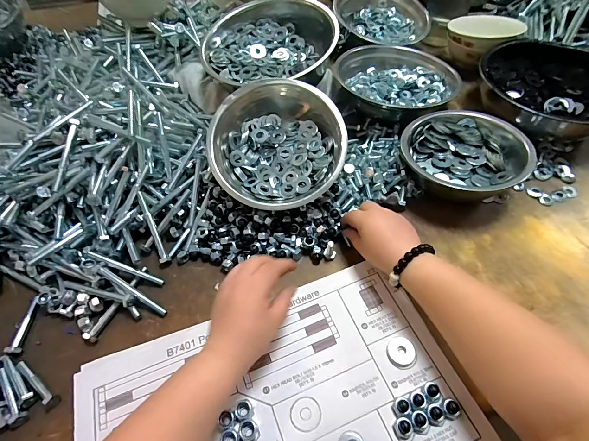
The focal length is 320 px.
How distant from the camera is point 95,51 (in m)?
0.588

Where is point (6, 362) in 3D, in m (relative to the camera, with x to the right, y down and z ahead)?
(-0.335, 0.166, 0.371)

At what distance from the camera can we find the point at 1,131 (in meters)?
0.513

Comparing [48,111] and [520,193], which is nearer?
[520,193]

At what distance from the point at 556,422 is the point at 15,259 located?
0.628 m

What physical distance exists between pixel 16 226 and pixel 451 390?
596mm

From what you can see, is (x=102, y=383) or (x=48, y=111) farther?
(x=48, y=111)

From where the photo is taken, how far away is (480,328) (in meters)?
0.278

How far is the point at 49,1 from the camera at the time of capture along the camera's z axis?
94.5cm

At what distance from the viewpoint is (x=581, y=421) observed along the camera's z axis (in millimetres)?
216

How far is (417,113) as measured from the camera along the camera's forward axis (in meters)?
0.552

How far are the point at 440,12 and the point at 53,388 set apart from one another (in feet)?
3.164

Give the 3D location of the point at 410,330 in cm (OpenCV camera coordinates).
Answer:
(13.2, 12.6, 36.5)

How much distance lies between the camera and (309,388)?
1.105ft

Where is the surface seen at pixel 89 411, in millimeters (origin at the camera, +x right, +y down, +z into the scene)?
(-212, 197, 330)

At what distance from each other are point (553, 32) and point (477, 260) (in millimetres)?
623

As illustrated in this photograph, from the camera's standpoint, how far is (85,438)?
315 millimetres

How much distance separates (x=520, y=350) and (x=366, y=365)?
0.486ft

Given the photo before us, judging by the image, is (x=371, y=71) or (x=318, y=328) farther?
(x=371, y=71)

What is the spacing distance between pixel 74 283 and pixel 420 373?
441mm

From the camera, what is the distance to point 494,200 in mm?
486

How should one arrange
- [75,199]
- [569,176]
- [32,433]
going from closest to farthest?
[32,433] → [75,199] → [569,176]

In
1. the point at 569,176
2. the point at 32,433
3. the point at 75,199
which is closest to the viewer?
the point at 32,433
